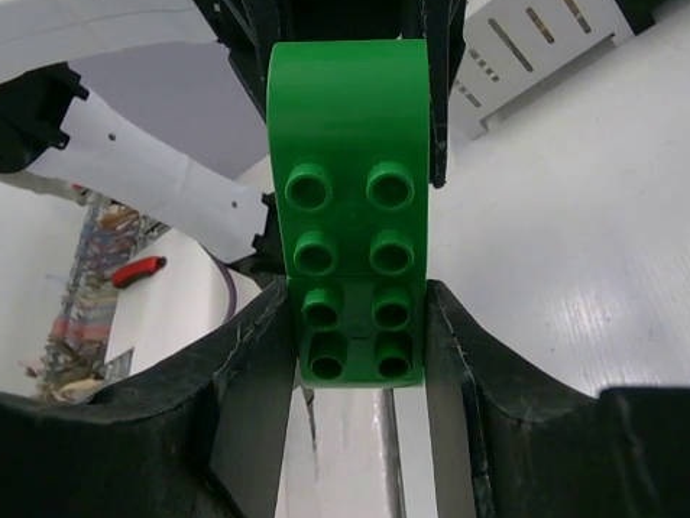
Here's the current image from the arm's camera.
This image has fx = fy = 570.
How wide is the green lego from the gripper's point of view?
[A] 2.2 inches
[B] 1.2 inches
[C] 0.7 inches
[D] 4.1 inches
[B] 1.2 inches
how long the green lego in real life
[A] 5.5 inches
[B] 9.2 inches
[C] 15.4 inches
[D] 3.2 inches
[D] 3.2 inches
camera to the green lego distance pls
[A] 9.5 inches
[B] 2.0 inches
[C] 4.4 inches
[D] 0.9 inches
[C] 4.4 inches
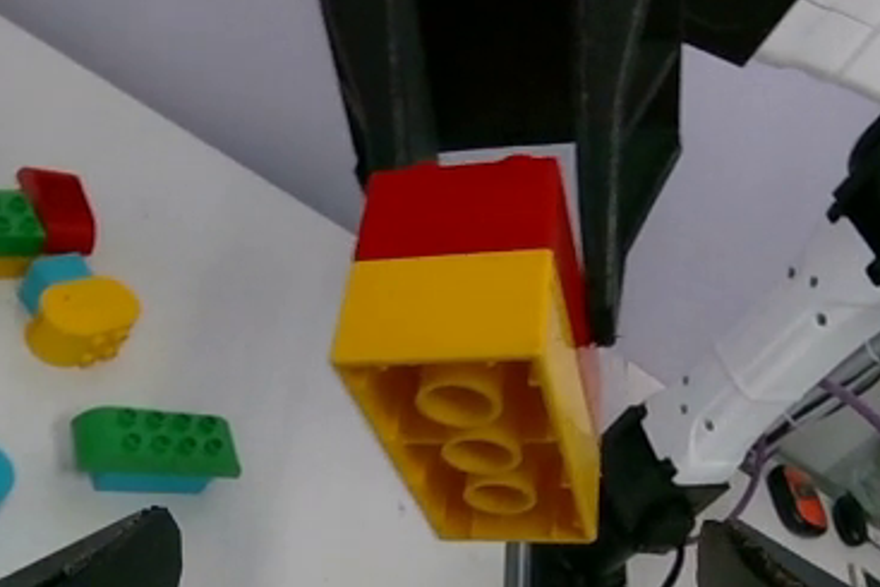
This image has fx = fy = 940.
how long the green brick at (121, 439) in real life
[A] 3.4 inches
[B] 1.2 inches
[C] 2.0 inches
[A] 3.4 inches
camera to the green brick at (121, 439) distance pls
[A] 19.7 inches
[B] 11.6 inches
[A] 19.7 inches
